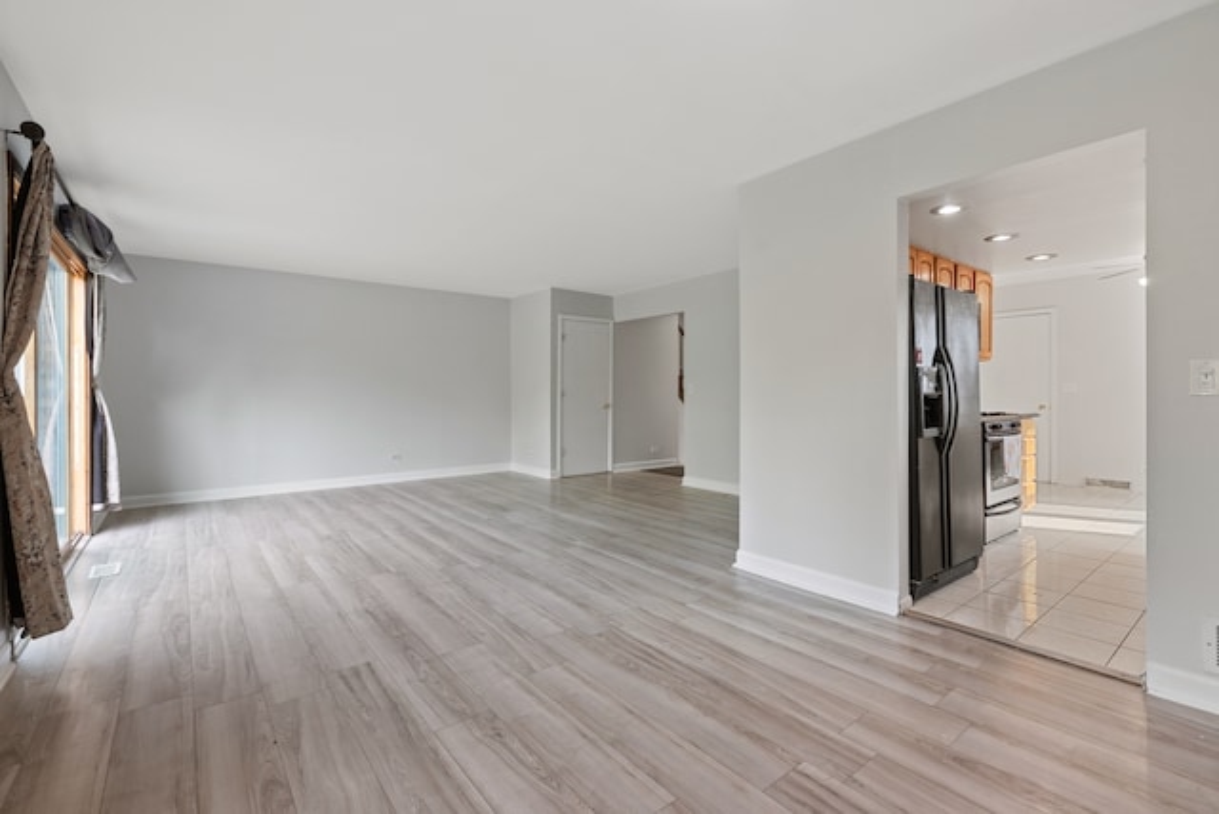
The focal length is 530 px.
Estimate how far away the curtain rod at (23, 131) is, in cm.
233.2
